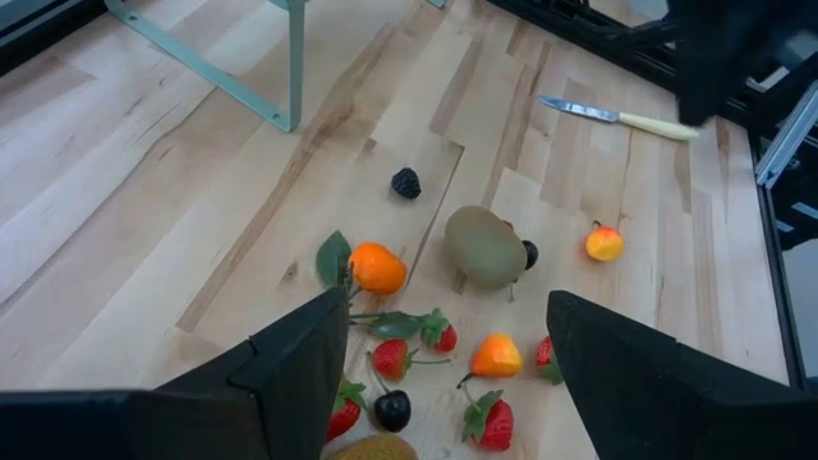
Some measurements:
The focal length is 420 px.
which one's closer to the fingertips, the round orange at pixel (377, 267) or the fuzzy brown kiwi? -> The round orange
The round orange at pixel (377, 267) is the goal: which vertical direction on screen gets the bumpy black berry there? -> Down
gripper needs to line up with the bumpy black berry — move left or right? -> Left
